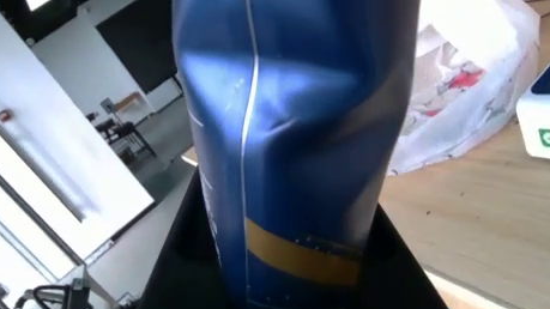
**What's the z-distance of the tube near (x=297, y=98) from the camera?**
about 2.0 inches

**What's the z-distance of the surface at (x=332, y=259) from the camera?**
about 2.6 inches

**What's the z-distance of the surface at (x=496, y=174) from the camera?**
about 14.7 inches

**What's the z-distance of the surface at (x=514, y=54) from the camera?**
about 17.5 inches

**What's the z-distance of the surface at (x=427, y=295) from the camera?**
about 3.0 inches

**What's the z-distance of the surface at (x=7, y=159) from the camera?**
about 115.5 inches

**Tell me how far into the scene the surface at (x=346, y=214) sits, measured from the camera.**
about 2.4 inches

